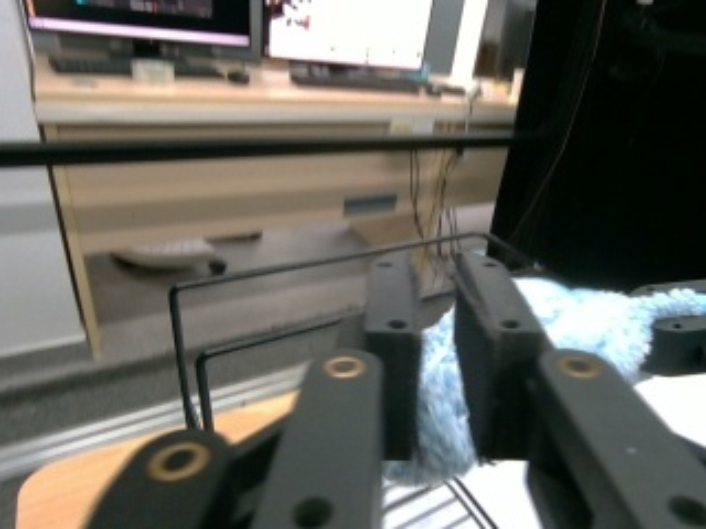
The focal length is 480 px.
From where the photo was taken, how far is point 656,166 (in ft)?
4.425

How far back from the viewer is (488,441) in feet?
0.266

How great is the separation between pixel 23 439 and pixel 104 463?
0.957m

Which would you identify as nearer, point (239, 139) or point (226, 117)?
point (239, 139)

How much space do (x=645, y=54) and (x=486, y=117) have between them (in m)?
0.526

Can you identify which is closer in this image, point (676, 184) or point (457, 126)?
point (676, 184)

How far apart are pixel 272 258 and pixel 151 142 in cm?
110.2

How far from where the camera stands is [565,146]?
142.9 centimetres

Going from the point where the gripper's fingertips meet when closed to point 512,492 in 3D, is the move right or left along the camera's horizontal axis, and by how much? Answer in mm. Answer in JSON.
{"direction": "right", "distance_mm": 135}

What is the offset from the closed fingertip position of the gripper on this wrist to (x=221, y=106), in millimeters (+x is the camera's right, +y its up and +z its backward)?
(-350, 411, -1136)

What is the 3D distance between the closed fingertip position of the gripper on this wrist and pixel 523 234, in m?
1.579

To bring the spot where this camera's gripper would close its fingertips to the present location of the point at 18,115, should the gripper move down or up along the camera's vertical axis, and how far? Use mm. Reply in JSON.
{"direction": "up", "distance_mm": 326}

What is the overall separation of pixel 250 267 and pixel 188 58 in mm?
787

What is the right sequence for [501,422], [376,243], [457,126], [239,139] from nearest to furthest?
[501,422]
[239,139]
[457,126]
[376,243]

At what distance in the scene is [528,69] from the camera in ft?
4.486

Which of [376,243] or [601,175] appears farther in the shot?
[376,243]

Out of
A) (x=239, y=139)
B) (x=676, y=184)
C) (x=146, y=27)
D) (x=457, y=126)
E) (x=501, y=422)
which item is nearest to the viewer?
(x=501, y=422)

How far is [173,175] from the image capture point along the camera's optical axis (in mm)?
1325

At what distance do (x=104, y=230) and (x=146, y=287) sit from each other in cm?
48.9

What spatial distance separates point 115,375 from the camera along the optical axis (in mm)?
1400

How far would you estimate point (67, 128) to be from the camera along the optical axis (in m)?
1.131

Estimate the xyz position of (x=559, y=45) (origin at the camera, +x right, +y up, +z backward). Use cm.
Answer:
(59.7, 63.5, -134.1)

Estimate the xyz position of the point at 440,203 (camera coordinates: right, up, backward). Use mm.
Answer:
(332, 228, -1791)

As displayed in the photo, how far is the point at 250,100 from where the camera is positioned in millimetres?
1301

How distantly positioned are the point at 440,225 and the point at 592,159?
1.936 feet

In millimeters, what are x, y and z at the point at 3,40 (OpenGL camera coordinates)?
(-695, 447, -999)

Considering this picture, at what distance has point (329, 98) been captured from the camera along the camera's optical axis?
1.421m
